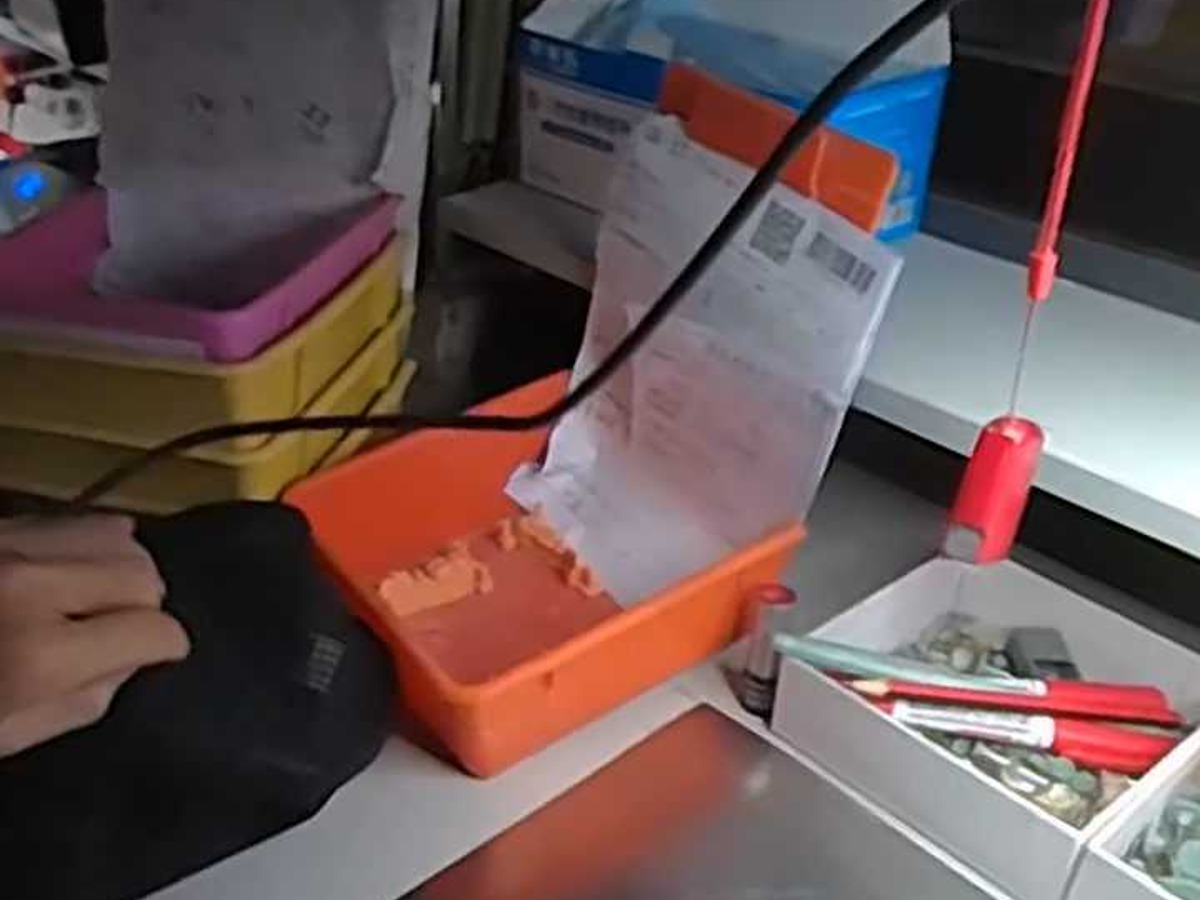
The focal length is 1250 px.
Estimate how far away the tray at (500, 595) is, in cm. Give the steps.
Edges: (407, 731), (802, 525)
Physical span ≈ 19.5 cm
Span in pixels = √((802 − 407)² + (731 − 525)²) = 445 px
Depth = focal length × physical span / span in pixels = 1250 × 19.5 / 445 = 54.8 cm
